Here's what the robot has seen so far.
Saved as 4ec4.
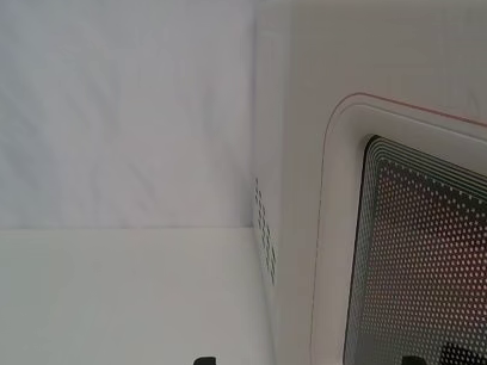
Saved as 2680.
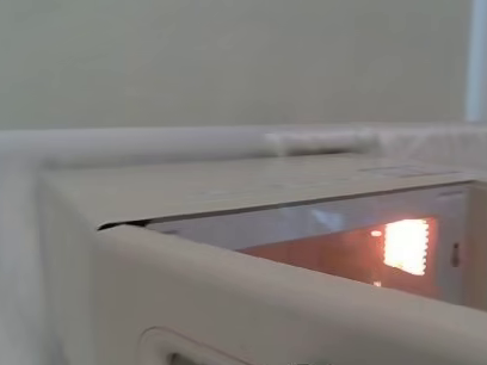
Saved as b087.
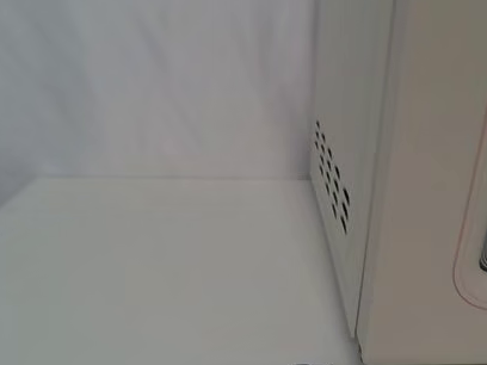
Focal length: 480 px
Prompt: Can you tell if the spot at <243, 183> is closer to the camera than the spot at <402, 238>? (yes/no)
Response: No.

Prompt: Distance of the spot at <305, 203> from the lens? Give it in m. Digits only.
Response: 0.469

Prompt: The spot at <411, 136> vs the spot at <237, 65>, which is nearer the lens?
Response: spot at <411, 136>

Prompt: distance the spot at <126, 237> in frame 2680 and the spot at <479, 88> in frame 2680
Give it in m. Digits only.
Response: 1.090

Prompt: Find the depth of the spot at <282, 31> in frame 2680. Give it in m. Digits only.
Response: 0.766

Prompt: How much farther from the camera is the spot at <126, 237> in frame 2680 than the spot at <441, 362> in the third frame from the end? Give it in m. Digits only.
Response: 0.077

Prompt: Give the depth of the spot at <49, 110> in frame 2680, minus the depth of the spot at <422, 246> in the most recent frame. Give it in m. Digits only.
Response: 0.383

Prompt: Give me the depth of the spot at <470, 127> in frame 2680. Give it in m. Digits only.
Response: 0.864

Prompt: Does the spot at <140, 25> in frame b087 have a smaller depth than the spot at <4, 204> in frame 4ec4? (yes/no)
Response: Yes.

